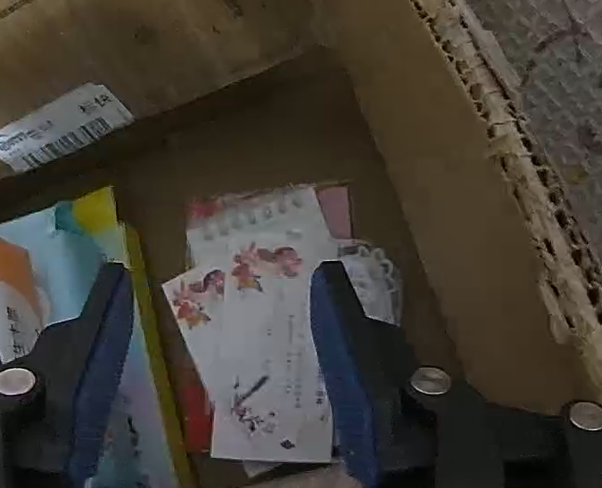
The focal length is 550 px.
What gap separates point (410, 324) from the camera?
258 mm

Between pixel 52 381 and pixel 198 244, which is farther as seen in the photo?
pixel 198 244

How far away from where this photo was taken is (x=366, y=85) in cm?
20.2

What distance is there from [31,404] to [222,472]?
20.2 cm

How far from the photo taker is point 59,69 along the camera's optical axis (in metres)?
0.216

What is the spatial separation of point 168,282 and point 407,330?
0.417 ft

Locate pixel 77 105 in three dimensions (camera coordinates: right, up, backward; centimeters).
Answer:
(-10.6, 6.4, -23.8)

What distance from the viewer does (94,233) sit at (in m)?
0.284

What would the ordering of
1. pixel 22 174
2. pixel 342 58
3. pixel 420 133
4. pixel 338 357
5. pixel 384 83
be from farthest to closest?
pixel 22 174, pixel 342 58, pixel 384 83, pixel 420 133, pixel 338 357

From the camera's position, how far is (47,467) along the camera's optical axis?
0.066 meters

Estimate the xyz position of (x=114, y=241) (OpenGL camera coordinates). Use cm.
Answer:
(-10.0, -0.1, -28.6)

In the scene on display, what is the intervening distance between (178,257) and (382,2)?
198 mm

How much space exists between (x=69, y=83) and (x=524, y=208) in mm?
208

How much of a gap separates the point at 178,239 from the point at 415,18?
8.35 inches

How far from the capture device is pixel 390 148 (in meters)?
0.204

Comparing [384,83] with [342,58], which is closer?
[384,83]

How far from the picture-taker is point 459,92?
4.00 inches

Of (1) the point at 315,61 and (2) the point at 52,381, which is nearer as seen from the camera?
(2) the point at 52,381

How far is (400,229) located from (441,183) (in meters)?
0.129

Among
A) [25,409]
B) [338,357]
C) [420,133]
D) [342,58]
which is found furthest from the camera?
[342,58]

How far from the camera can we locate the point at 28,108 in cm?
23.0

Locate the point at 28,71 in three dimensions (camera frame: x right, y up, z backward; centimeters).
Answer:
(-12.1, 7.4, -21.3)

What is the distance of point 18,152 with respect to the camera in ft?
0.834
